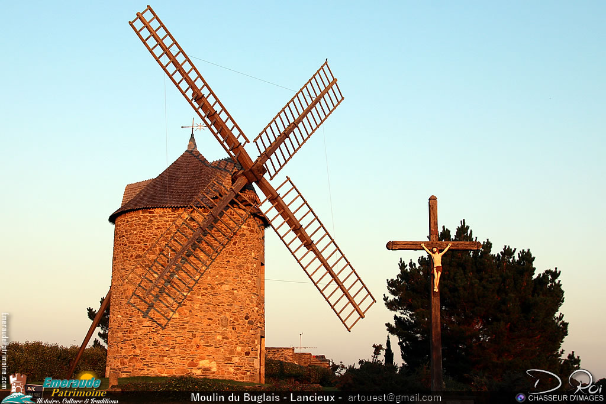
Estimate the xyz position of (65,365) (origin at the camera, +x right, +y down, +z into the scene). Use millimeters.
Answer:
(-8115, 5592, 22578)

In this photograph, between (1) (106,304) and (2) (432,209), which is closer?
(2) (432,209)

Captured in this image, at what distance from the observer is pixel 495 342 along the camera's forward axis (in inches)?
760

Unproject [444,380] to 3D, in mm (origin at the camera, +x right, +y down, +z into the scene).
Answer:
(3556, 4485, 16547)

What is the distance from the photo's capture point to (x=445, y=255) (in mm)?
20844

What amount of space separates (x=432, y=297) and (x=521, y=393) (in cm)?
248

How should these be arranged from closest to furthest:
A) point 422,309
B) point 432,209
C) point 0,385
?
point 432,209 → point 0,385 → point 422,309

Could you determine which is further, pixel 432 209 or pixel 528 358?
pixel 528 358

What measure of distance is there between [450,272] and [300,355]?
41.8 feet

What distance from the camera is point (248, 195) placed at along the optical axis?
18953 mm

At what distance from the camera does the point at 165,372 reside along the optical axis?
17.7 metres

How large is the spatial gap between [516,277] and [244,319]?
8549 mm

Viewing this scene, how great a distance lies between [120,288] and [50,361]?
543 cm

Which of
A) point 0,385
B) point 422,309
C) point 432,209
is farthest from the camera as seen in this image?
point 422,309

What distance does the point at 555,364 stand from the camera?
19.4m

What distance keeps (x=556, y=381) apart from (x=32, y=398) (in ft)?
41.9

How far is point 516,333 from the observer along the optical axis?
19359 millimetres

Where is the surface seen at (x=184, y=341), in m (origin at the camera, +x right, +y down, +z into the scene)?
(-3.23, 3.79, 17.95)

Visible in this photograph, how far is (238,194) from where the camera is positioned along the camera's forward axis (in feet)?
61.2

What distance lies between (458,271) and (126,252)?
986cm

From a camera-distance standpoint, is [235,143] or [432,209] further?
[235,143]

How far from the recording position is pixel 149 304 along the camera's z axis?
18.0 metres

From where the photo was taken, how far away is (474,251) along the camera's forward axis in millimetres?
21328
